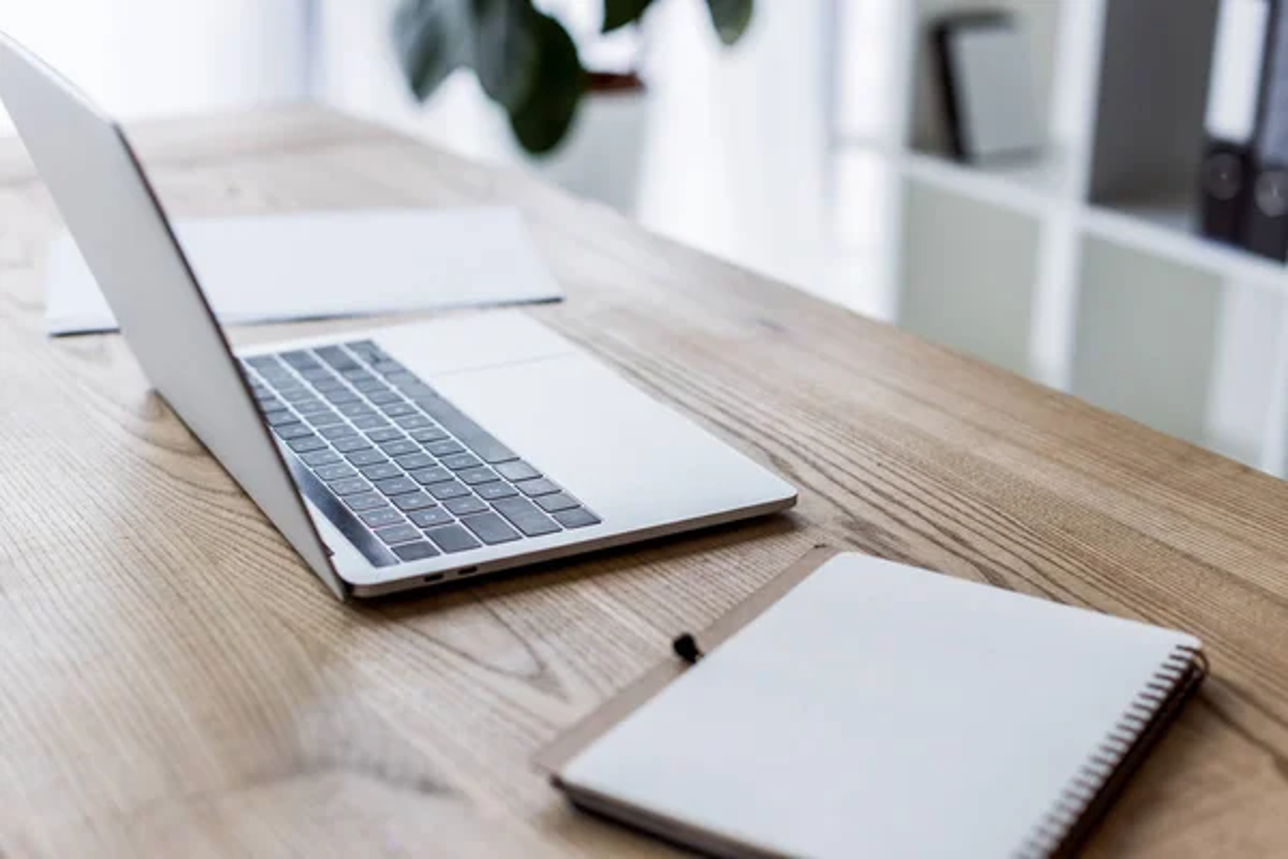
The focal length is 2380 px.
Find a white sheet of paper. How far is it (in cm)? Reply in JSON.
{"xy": [329, 267], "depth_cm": 142.2}
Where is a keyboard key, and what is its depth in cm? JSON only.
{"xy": [466, 430], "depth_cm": 118.1}
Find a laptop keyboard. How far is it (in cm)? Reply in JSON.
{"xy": [398, 456], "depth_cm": 115.5}
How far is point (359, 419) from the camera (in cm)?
119.3
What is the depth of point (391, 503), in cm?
110.9
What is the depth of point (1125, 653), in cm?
99.3
